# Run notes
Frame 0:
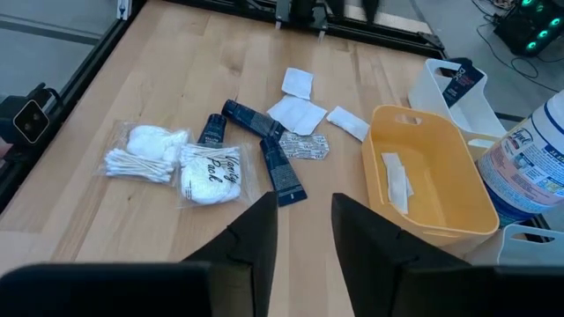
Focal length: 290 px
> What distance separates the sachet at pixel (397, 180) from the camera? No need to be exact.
around 453 mm
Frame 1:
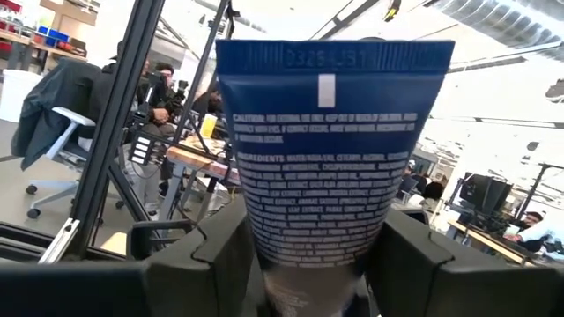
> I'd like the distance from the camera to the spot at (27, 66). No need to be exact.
around 3885 mm
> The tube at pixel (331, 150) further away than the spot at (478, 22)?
no
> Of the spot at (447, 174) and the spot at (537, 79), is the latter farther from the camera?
no
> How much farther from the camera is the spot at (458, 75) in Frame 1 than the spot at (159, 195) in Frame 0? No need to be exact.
3875 mm
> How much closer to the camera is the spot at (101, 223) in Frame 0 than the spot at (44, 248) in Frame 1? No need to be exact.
222 mm
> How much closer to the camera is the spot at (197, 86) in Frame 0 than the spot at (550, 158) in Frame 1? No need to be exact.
2860 mm
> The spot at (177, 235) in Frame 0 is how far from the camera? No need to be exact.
around 340 mm
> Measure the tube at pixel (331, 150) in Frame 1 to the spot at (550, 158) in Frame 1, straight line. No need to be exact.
around 4574 mm
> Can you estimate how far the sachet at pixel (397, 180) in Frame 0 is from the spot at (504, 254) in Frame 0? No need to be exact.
around 174 mm
